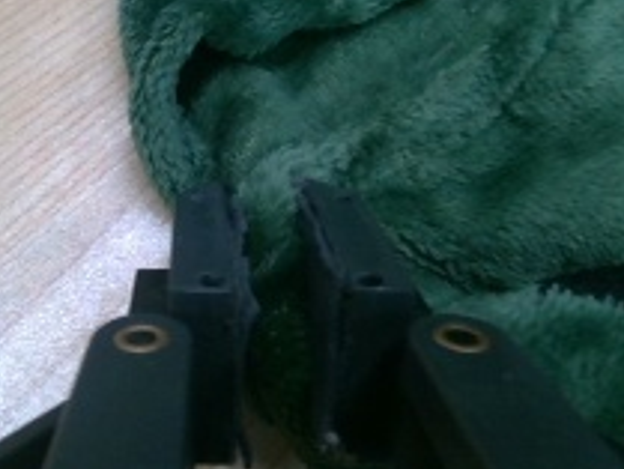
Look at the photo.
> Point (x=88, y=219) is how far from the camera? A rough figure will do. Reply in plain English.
Looking through the camera, point (x=88, y=219) is about 11 centimeters away.
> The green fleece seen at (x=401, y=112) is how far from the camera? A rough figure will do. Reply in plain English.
Looking through the camera, the green fleece seen at (x=401, y=112) is about 10 centimeters away.
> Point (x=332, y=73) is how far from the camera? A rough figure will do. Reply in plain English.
Looking through the camera, point (x=332, y=73) is about 10 centimeters away.
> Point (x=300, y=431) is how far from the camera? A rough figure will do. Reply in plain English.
Looking through the camera, point (x=300, y=431) is about 9 centimeters away.
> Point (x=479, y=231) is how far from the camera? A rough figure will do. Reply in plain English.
Looking through the camera, point (x=479, y=231) is about 10 centimeters away.
